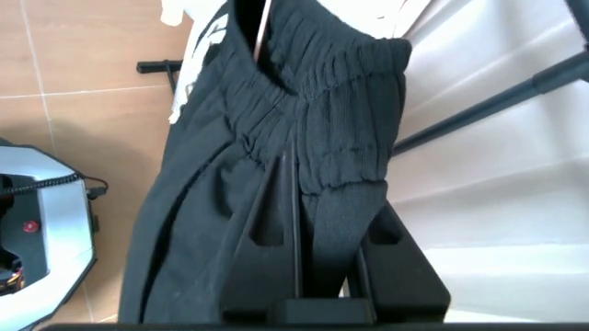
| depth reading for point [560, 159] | 49.9 cm |
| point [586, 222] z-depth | 50.0 cm |
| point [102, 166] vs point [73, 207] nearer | Point [73, 207] |
